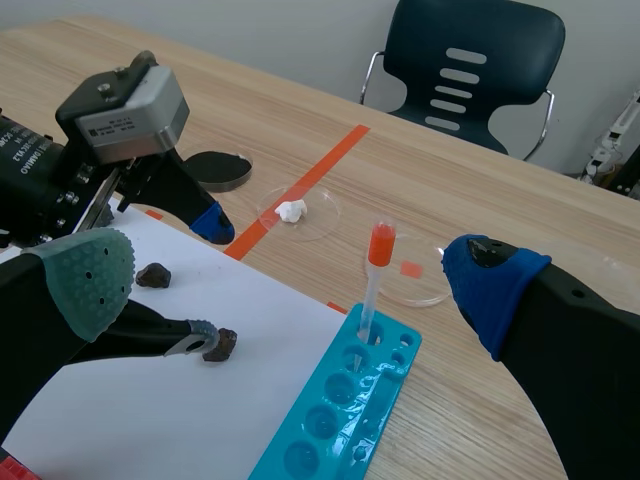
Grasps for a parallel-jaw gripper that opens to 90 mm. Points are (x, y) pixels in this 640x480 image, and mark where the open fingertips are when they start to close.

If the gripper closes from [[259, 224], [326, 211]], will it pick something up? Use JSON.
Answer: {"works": true}

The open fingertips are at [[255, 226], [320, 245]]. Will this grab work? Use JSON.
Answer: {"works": false, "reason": "misses"}

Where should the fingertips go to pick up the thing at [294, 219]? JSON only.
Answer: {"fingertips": [[292, 237], [293, 194]]}

